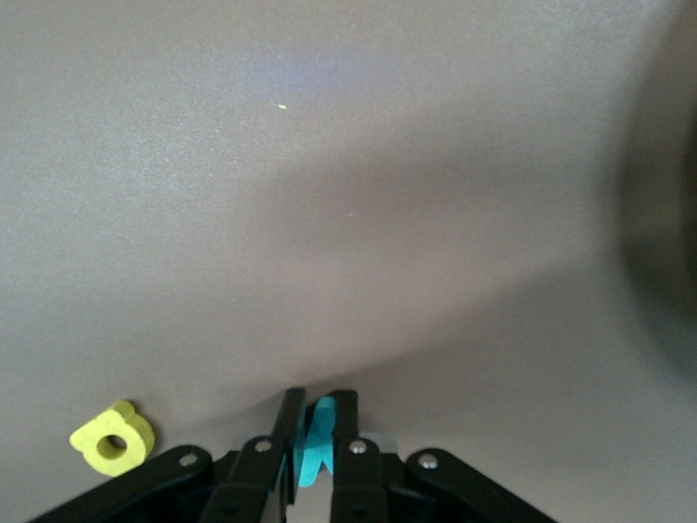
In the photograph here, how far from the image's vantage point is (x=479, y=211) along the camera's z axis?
0.141m

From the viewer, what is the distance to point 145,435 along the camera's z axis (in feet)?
0.516

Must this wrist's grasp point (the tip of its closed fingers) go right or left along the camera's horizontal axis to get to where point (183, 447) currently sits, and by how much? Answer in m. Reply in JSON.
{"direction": "left", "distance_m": 0.035}

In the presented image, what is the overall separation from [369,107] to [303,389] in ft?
0.335

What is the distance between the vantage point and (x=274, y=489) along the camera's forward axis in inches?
4.06

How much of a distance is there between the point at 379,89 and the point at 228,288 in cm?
8.4

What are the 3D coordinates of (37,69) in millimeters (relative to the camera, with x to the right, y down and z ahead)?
(-101, -62, 134)

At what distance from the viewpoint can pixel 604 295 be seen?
5.76 inches

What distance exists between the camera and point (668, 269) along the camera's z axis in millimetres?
143

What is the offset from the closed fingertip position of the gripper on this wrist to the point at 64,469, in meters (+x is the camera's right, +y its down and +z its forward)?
(-0.104, 0.023, 0.003)

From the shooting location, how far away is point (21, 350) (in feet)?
0.512

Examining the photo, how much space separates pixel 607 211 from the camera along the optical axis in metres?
0.140

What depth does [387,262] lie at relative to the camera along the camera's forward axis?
146 millimetres

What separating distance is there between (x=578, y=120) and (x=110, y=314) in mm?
174

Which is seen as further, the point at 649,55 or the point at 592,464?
the point at 592,464

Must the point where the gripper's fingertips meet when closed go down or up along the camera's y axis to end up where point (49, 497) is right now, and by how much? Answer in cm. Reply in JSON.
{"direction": "down", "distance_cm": 3.5}

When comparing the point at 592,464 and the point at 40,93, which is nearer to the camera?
the point at 40,93

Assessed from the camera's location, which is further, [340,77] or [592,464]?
[592,464]

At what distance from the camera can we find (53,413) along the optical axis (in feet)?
0.530

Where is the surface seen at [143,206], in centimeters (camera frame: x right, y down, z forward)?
(-7.1, -1.9, 14.3)

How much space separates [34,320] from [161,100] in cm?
9.4

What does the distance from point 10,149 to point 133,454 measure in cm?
11.6

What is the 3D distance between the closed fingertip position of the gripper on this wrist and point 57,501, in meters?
0.116

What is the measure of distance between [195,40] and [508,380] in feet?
0.516

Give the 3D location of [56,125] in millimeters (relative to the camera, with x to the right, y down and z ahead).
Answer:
(-98, -45, 138)
